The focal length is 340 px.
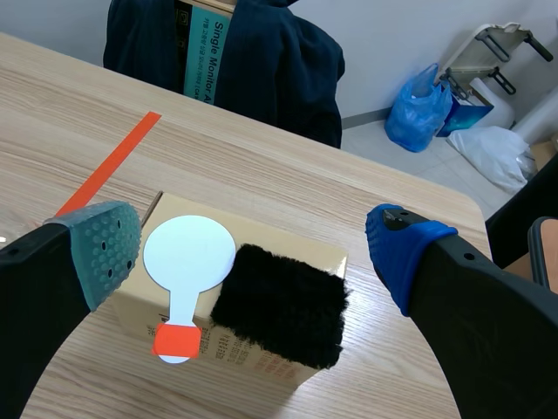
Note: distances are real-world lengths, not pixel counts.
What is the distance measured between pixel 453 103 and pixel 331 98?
58.45 inches

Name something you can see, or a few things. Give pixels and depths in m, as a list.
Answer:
- black fur block [282, 306]: 0.250 m
- white disc [188, 253]: 0.275 m

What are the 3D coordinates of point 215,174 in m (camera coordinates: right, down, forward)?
(-0.093, -0.045, 0.466)

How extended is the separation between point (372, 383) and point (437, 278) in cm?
30.8

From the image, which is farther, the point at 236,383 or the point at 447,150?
the point at 447,150

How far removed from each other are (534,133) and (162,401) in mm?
2366

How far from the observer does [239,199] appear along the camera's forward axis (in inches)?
17.72

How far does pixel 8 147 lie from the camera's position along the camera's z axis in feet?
1.35

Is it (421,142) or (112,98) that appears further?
(421,142)

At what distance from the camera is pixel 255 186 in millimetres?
470

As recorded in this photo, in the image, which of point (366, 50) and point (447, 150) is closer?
point (366, 50)

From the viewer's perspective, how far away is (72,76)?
0.52 m

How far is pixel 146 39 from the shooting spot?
554 mm

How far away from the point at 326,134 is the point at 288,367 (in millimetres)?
501

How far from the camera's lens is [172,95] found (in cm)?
54.3

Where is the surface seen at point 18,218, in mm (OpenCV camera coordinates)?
(-287, 12, 363)

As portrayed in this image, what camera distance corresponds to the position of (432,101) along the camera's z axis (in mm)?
1755

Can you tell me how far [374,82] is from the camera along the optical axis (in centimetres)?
165.1
